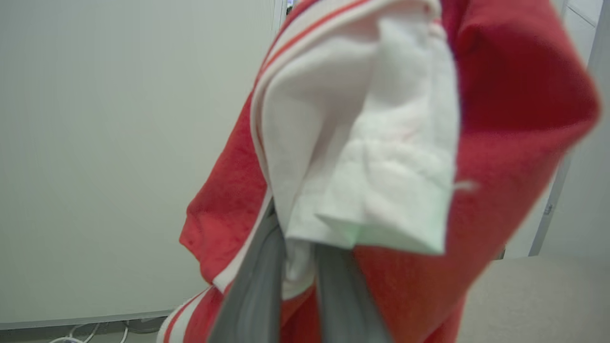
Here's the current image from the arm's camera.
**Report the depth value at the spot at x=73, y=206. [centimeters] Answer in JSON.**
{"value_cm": 51.2}

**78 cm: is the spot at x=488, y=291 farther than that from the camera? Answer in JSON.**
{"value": false}

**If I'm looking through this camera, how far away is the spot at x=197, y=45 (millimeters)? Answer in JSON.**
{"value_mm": 513}

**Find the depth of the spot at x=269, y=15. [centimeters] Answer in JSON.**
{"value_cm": 54.3}

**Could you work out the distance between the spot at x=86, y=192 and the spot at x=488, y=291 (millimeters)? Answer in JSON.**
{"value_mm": 880}

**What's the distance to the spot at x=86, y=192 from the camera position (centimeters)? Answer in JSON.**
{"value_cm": 51.4}

